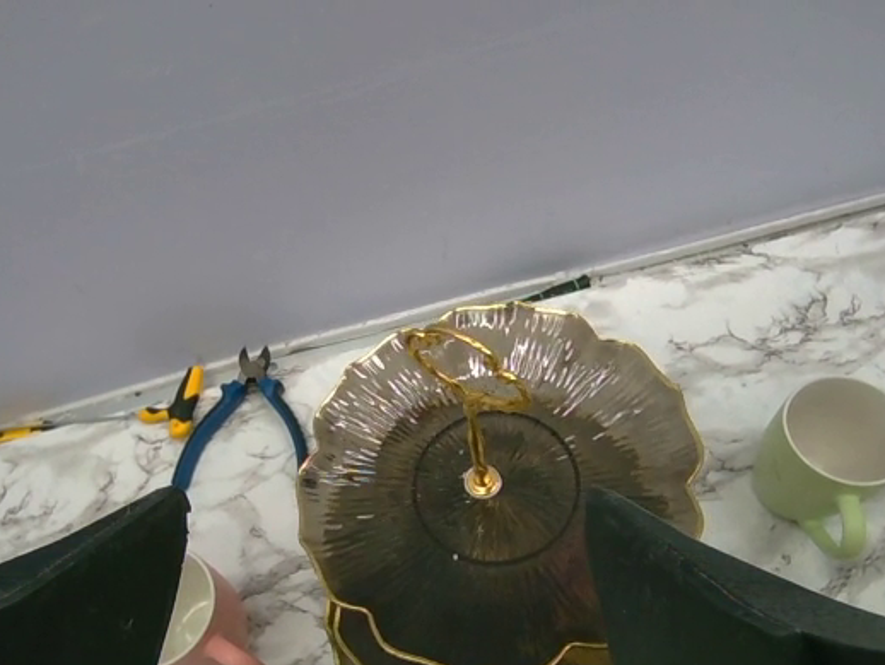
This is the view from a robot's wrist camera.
### hmm, the pink mug @ 205,645... left of my hand or right?
left

### Still short of the pink mug @ 205,645 after the jaws advance 0.059 m straight ahead? Answer yes or no.
Yes.

